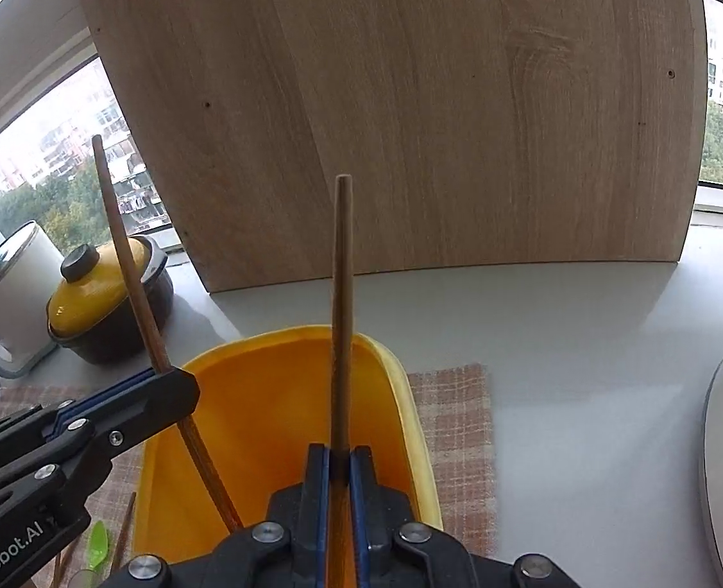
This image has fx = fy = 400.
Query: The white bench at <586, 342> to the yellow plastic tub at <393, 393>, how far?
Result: That's roughly 238 millimetres.
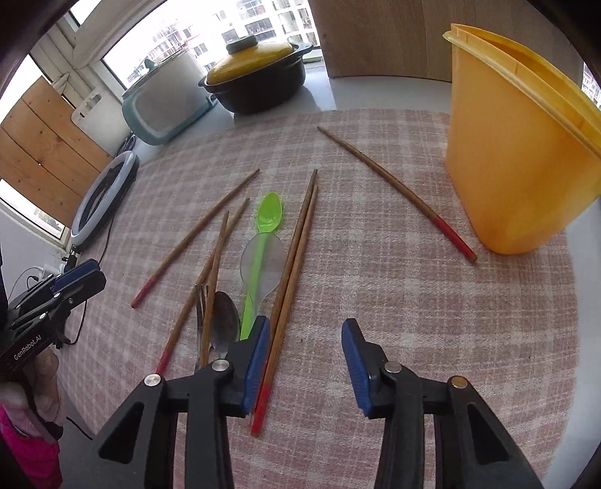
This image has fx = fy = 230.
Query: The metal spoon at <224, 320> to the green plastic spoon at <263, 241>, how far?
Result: That's roughly 74 millimetres.
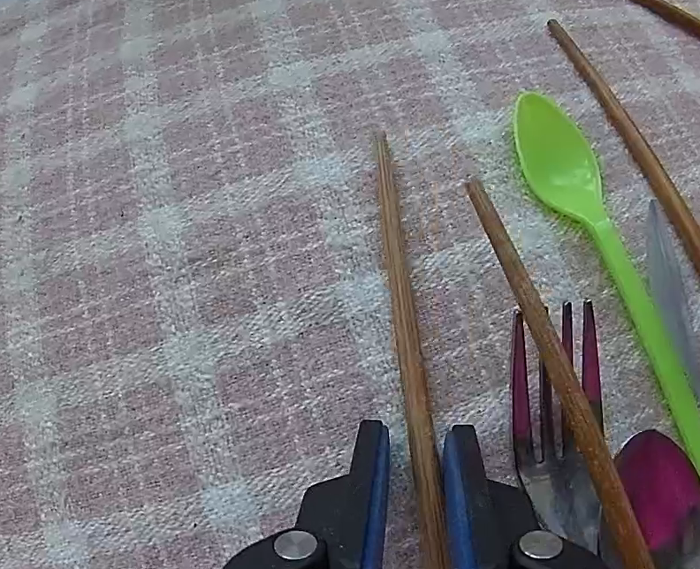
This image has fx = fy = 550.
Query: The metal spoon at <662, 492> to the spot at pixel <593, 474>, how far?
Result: That's roughly 18 millimetres.
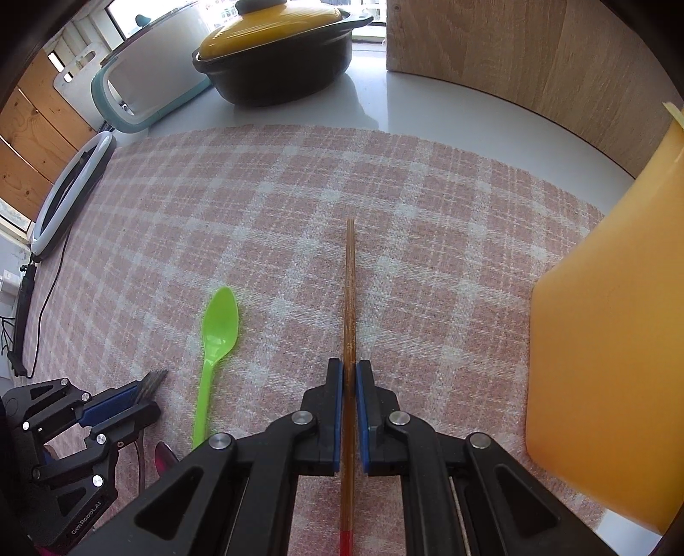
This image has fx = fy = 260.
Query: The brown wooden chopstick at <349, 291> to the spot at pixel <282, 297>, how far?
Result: That's roughly 38 millimetres.
